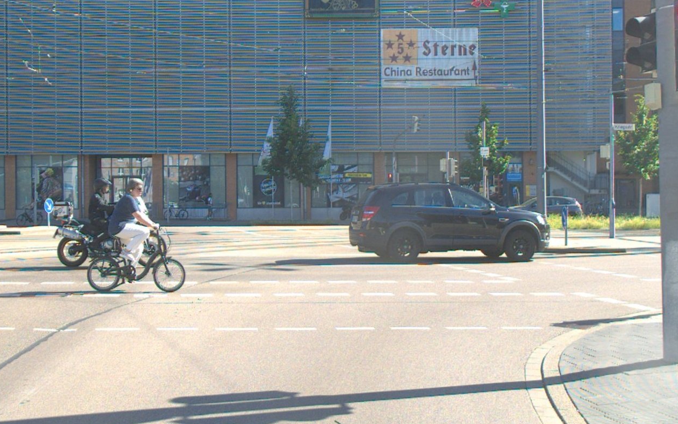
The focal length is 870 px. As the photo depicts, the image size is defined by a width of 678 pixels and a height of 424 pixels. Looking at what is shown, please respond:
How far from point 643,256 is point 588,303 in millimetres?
9107

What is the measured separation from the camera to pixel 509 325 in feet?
35.2

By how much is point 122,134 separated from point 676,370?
57.3 metres

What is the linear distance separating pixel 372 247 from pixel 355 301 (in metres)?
6.87

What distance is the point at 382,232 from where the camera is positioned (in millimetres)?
19404

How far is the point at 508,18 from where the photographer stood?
63.1 m

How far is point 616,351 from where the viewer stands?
8.94 meters

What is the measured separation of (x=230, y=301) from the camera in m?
12.2

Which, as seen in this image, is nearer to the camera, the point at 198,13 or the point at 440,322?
the point at 440,322

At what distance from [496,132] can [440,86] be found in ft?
16.7

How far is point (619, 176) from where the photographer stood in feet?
228

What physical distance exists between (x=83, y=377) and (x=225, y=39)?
56.7 meters

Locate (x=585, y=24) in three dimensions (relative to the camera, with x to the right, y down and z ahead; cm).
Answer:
(1759, -1281, 6342)

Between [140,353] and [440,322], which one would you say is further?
[440,322]

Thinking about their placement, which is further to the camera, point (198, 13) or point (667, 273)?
point (198, 13)

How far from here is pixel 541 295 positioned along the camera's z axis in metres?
13.6

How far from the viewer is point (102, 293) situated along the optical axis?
13.2m

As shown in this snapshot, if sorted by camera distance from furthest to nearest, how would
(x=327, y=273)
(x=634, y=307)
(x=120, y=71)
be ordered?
(x=120, y=71)
(x=327, y=273)
(x=634, y=307)

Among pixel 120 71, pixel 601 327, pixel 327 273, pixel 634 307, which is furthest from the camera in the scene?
pixel 120 71

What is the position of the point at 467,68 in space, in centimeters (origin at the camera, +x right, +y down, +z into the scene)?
(917, -976, 6290)

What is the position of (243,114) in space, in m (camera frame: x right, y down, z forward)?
(-6.85, -6.65, 62.16)

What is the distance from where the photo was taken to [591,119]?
63.6 m

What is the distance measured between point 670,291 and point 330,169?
4707cm
